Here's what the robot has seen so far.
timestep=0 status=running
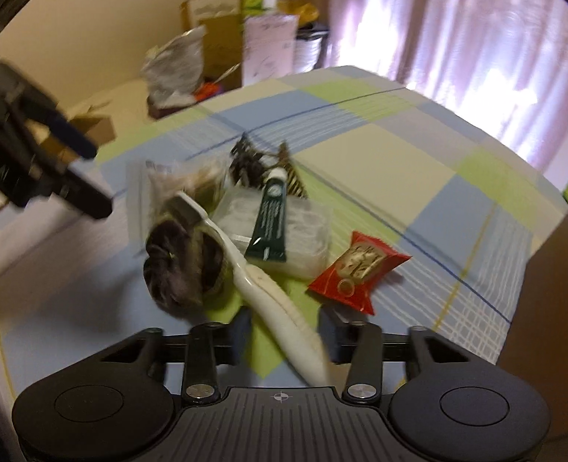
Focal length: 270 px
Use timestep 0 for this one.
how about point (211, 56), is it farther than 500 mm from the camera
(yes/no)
yes

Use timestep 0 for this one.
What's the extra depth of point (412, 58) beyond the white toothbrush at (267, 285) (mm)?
~864 mm

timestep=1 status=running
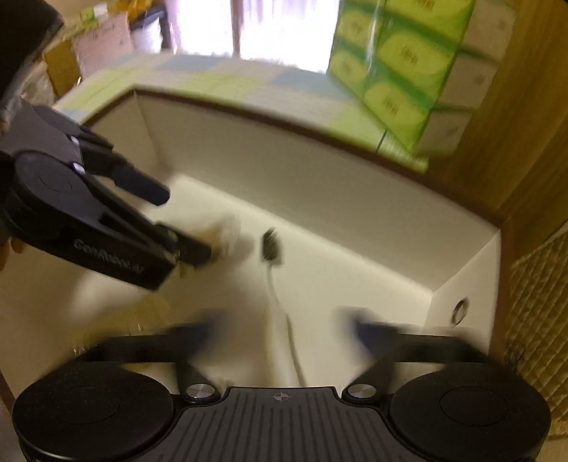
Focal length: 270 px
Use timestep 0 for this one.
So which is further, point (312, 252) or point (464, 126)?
point (464, 126)

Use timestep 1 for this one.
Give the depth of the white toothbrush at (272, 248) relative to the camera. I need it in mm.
~235 mm

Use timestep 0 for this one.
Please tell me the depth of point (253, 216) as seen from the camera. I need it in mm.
~186 mm

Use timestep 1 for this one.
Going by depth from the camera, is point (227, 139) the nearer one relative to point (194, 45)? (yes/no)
yes

